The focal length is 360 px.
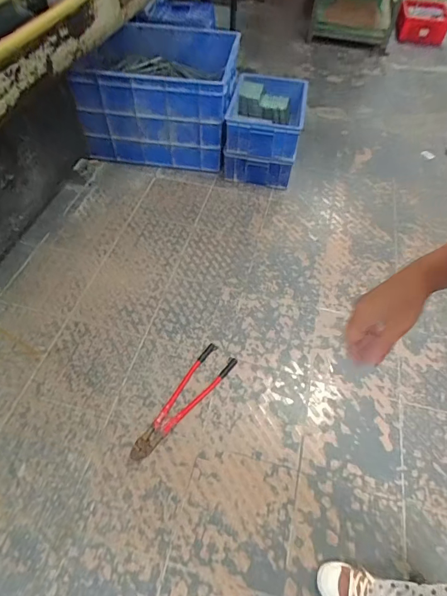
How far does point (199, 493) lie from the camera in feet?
3.324

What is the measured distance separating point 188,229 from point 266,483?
1063 mm

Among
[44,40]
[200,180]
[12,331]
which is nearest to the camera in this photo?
[44,40]

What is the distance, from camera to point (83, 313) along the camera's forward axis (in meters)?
1.334

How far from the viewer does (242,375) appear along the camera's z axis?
1.229m

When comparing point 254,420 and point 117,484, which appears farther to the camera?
point 254,420

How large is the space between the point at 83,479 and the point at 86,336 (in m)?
0.472

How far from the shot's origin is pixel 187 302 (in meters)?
1.386

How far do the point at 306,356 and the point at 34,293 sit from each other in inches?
41.63

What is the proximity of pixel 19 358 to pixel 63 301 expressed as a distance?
0.256 meters

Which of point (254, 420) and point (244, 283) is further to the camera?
point (244, 283)

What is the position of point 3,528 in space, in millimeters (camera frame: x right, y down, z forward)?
(-583, 611, 940)

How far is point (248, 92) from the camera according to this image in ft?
5.458

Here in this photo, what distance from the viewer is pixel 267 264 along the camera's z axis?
59.81 inches

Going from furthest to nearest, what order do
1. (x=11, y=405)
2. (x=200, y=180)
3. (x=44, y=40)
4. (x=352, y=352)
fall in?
(x=200, y=180) → (x=11, y=405) → (x=44, y=40) → (x=352, y=352)

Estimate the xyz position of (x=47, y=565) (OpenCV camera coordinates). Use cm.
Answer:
(-44.7, 68.1, 90.3)

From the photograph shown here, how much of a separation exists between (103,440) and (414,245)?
1518 millimetres

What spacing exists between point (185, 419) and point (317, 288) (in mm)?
745

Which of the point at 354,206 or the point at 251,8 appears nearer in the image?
the point at 354,206

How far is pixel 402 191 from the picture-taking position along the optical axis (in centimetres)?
189.1

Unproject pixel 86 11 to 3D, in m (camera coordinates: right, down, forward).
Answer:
(-0.411, -0.862, 1.068)

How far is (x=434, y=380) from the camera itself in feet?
4.142

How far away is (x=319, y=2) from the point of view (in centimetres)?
222.5
